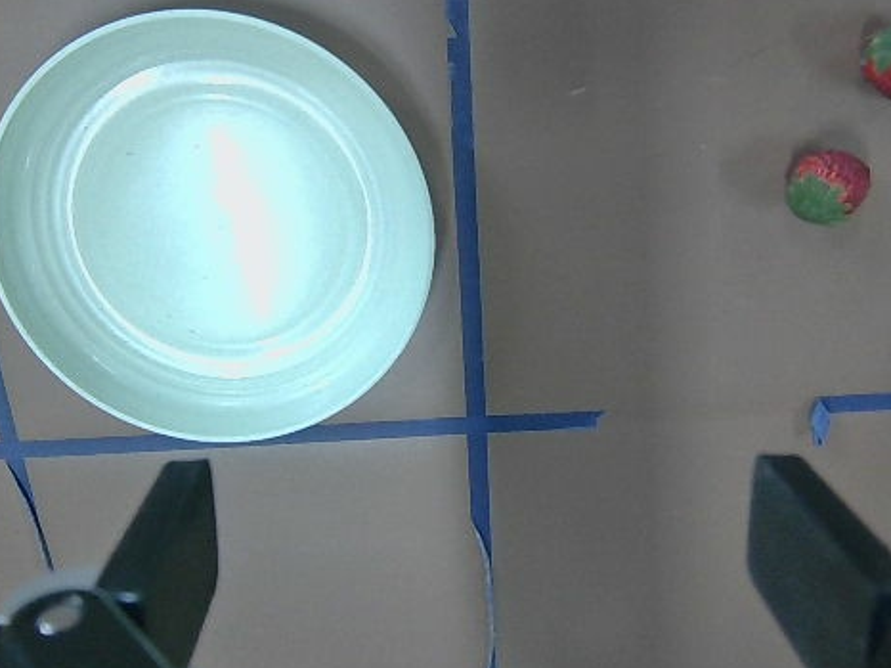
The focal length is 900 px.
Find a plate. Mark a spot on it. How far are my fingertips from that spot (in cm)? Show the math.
Where the fingertips would meet: pixel (480, 478), depth: about 15.9 cm
Plate: pixel (207, 230), depth: about 40.7 cm
Forward = object depth - fingertip depth = 40.7 - 15.9 = 24.8 cm
Right of the fingertips: about -10.7 cm
Down from the fingertips: about -5.3 cm
Distance = sqrt(forward^2 + right^2 + down^2) = sqrt(24.8^2 + (-10.7)^2 + (-5.3)^2) = 27.5 cm
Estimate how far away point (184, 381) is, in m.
0.427
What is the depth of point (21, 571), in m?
0.483
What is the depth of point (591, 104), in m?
0.391
